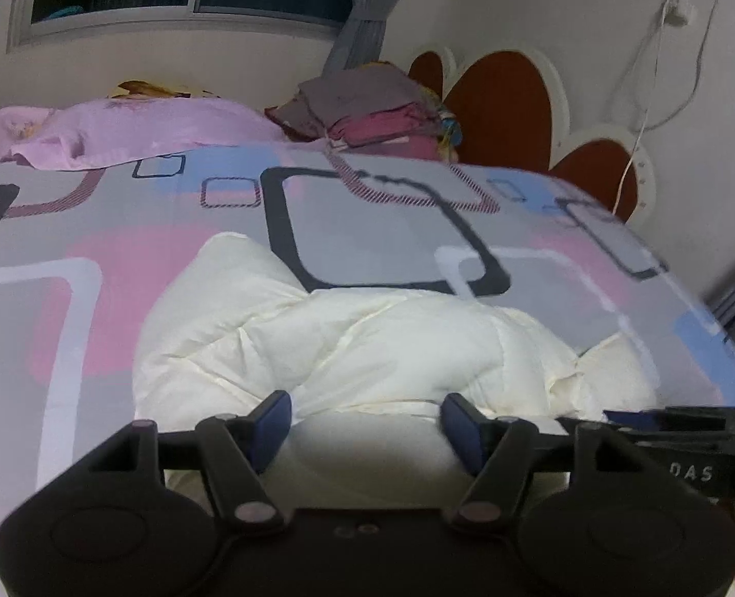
Input: Measure the straight-line distance from the cream padded garment at pixel column 378, row 344 to the surface at column 76, row 302. Use centimetres.
Output: 23.9 centimetres
Input: How far away from the viewer does the surface at column 453, row 277 sit, in centimetres?
Output: 38.5 centimetres
Input: Which would the camera see as farther away: the surface at column 121, row 149 or the cream padded garment at pixel column 378, row 344?
Output: The surface at column 121, row 149
Input: what depth is the surface at column 251, row 120 at
Use centimetres.
Output: 73.7 centimetres
Input: What's the camera's distance to the surface at column 386, row 201, in centimetres?
Output: 47.7 centimetres
Input: At what distance from the camera does the surface at column 216, row 225 appear, in centimetres?
Output: 34.8 centimetres
Input: What's the depth to the surface at column 677, row 227, in centimetres?
Output: 84.8 centimetres
